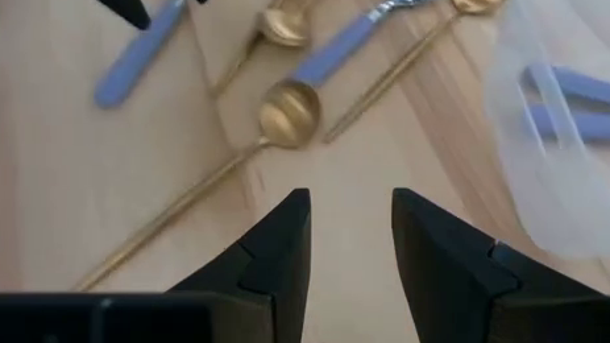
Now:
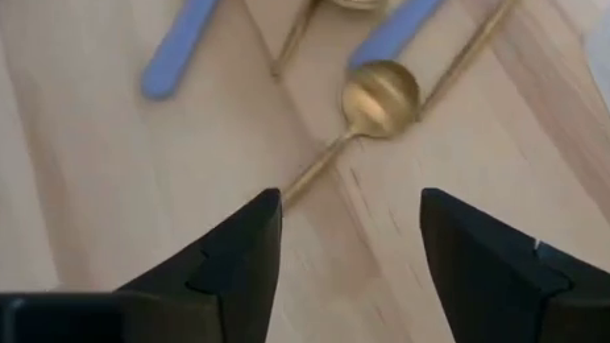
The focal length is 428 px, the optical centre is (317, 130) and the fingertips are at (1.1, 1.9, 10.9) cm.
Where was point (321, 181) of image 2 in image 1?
[229, 181]
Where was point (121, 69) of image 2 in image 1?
[80, 82]
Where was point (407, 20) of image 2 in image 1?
[329, 56]
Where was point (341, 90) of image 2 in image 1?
[260, 106]
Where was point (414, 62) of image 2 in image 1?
[331, 92]
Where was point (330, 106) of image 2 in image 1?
[251, 121]
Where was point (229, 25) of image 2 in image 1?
[178, 53]
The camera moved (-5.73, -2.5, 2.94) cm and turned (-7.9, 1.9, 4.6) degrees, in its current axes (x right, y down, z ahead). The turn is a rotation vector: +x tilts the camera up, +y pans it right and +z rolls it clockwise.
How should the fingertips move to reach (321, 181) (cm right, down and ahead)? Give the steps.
Same point in image 1: (229, 181)
Lens distortion: small
Without the rotation = (229, 181) rotated by (7.9, -1.9, -4.6) degrees = (217, 129)
Disparity in x = 217 - 321 = -104 px
Pixels from centre = 217 - 317 = -100 px
Depth = (focal length * move right - pixels from centre * move ahead) / disparity = (428 * (-5.73) - (-100) * 2.94) / (-104) = (-2452.44 - (-294)) / (-104) = -2158.44 / (-104) = 20.8 cm
Right of the camera = (x - centre x) * depth / focal length = (321 - 317) * 20.8 / 428 = 0.2 cm
Down from the camera = (y - centre y) * depth / focal length = (181 - 130) * 20.8 / 428 = 2.5 cm
From the fingertips = (right, down, depth) - fingertips = (0.2, 2.5, 20.8) - (1.1, 1.9, 10.9) = (-0.9, 0.6, 9.9) cm
Is that point where the fingertips would close? no
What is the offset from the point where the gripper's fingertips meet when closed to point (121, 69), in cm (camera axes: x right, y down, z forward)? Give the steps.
Same point in image 1: (80, 82)
Lens distortion: small
Without the rotation = (80, 82) rotated by (7.9, -1.9, -4.6) degrees = (50, 40)
Disparity in x = 50 - 121 = -71 px
Pixels from centre = 50 - 317 = -267 px
Depth = (focal length * move right - pixels from centre * move ahead) / disparity = (428 * (-5.73) - (-267) * 2.94) / (-71) = (-2452.44 - (-784.98)) / (-71) = -1667.46 / (-71) = 23.5 cm
Right of the camera = (x - centre x) * depth / focal length = (121 - 317) * 23.5 / 428 = -10.8 cm
Down from the camera = (y - centre y) * depth / focal length = (69 - 130) * 23.5 / 428 = -3.3 cm
From the fingertips = (right, down, depth) - fingertips = (-10.8, -3.3, 23.5) - (1.1, 1.9, 10.9) = (-11.9, -5.2, 12.6) cm
Is that point where the fingertips would close? no
